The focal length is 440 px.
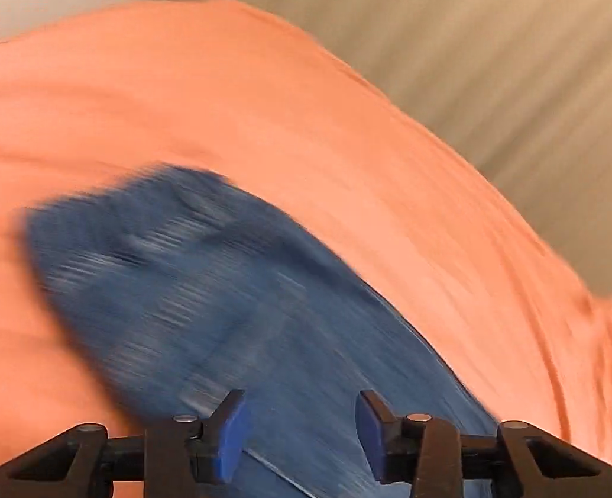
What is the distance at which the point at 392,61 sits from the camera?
1403 millimetres

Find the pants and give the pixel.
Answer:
(216, 325)

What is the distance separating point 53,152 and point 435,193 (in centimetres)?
55.7

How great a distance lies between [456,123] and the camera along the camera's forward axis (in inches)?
58.02

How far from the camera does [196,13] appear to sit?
58.6 cm

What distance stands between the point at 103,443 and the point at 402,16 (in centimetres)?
151.2

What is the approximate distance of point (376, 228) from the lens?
1.619ft

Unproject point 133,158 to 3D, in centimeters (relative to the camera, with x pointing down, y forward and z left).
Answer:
(-7.1, 32.0, 13.0)

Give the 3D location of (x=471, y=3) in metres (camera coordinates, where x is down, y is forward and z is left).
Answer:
(-0.807, 1.227, -0.529)

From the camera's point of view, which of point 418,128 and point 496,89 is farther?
point 496,89

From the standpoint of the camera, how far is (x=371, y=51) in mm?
1398

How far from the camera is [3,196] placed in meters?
0.230

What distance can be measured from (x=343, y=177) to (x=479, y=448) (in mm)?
450

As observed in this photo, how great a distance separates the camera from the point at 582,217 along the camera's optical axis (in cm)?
154.5

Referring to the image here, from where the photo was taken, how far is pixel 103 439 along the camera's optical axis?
0.084m

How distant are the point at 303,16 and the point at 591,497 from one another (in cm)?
155.1

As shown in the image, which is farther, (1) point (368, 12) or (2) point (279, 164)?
(1) point (368, 12)

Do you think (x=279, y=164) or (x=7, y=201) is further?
(x=279, y=164)
